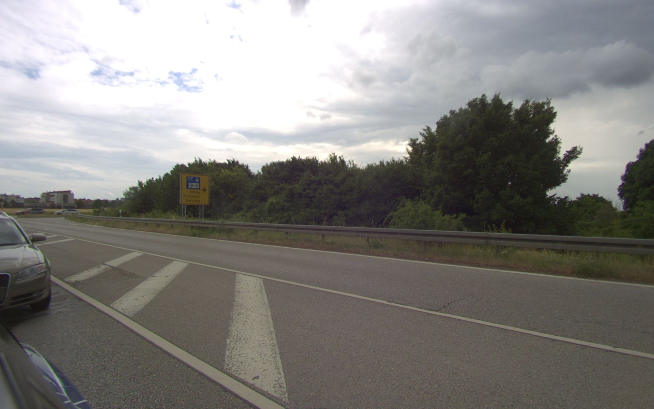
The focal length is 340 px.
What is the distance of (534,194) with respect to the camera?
56.7 feet

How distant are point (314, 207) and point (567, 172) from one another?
1599 cm

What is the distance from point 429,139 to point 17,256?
81.6 feet

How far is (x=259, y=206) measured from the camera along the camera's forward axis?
29255mm

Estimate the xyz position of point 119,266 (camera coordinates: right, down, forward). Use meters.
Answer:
(-5.16, 1.57, 8.67)

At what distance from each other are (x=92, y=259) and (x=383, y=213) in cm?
1680

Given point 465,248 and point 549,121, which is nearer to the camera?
point 465,248

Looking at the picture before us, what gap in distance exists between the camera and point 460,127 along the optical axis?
18575 millimetres

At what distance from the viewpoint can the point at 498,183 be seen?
16987mm

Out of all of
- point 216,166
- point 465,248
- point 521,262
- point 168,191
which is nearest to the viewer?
point 521,262

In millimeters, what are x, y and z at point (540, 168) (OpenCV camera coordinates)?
(11050, -1709, 17167)

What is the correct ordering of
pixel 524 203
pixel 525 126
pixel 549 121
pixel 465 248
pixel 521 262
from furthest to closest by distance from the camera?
pixel 525 126
pixel 549 121
pixel 524 203
pixel 465 248
pixel 521 262

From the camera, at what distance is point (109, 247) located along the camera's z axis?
515 inches

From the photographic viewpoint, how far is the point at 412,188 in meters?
23.4

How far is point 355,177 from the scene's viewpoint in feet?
80.7

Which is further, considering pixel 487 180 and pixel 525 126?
pixel 525 126

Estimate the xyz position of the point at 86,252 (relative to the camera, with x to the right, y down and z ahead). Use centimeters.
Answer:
(-815, 164, 1179)

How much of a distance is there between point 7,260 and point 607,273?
9916mm

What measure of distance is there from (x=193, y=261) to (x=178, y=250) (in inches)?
125

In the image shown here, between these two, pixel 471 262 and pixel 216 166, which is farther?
pixel 216 166

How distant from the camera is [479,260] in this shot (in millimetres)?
8206

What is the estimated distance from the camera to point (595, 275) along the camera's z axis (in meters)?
6.61

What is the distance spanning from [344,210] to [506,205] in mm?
10637
